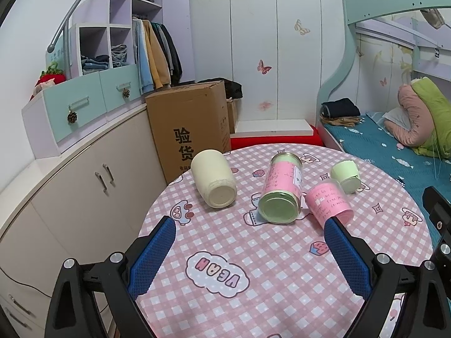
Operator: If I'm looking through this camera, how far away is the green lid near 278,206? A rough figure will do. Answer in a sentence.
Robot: Along the camera's viewing axis, the green lid near 278,206 is 29 cm out.
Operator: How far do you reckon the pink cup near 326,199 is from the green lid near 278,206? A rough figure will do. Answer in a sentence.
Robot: The estimated distance from the green lid near 278,206 to the pink cup near 326,199 is 8 cm.
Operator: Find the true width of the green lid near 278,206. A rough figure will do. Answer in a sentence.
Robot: Edge to edge, the green lid near 278,206 spans 6 cm.
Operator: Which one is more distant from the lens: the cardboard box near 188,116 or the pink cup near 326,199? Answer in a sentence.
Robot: Comparing how far the cardboard box near 188,116 and the pink cup near 326,199 are from the camera, the farther is the cardboard box.
